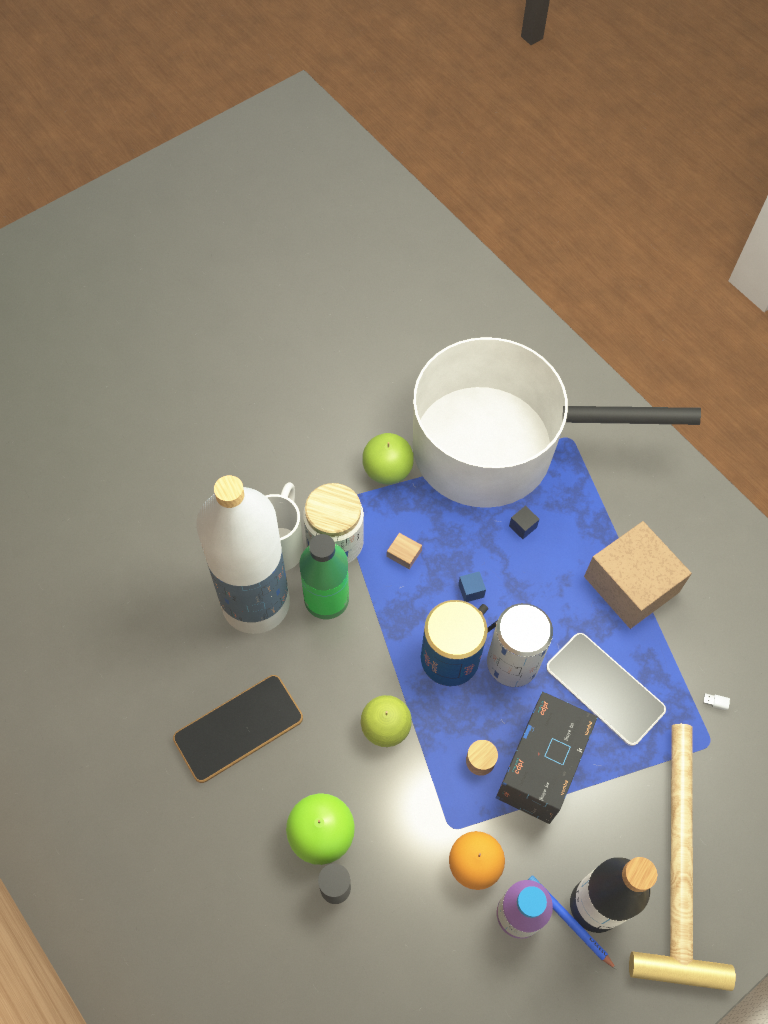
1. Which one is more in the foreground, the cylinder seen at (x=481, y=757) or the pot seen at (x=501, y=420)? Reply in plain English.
Should be the cylinder.
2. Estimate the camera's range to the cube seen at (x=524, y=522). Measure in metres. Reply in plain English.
1.43 m, roughly.
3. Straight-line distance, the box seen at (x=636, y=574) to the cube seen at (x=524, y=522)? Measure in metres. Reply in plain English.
Straight line: 0.16 m.
